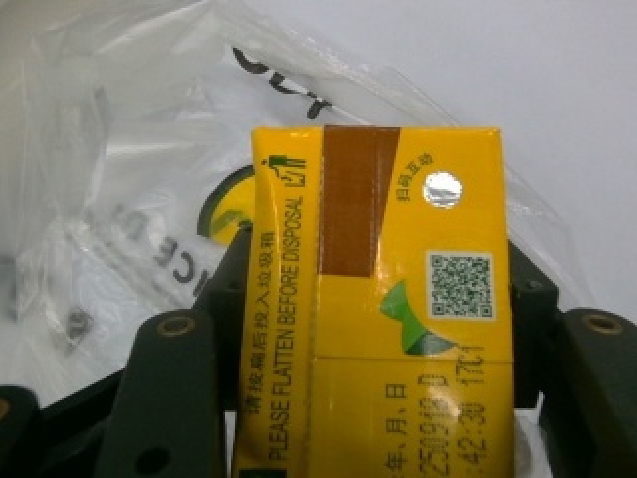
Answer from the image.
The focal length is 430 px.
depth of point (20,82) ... 19.5 cm
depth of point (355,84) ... 21.2 cm
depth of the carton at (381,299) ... 7.5 cm
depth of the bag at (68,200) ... 22.4 cm
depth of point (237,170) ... 23.2 cm
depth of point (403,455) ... 6.9 cm
